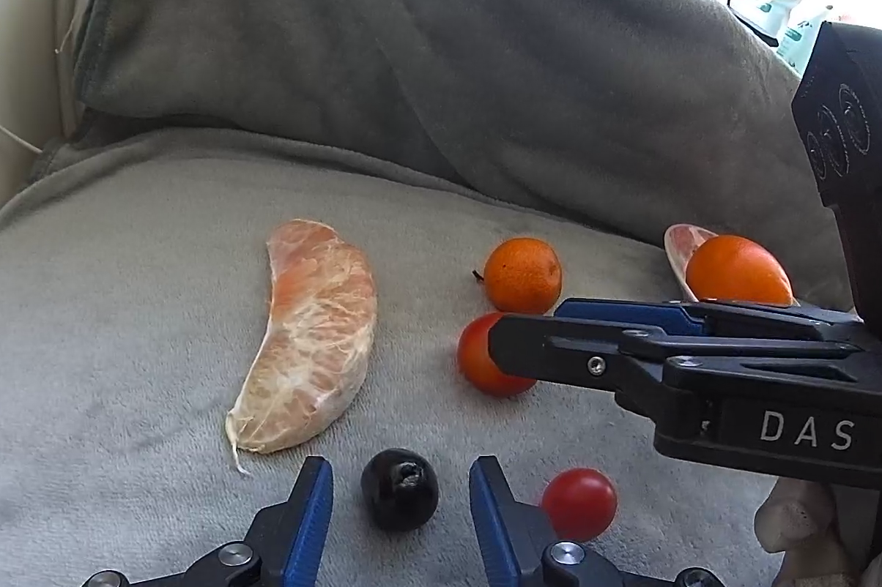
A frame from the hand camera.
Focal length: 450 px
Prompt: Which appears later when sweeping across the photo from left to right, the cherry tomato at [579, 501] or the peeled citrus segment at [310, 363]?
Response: the cherry tomato

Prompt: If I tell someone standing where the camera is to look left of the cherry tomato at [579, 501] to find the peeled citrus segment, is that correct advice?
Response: yes

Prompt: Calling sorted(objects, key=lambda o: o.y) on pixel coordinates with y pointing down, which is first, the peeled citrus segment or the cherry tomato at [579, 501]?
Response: the peeled citrus segment

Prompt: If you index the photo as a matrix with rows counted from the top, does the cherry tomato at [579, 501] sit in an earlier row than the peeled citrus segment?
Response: no

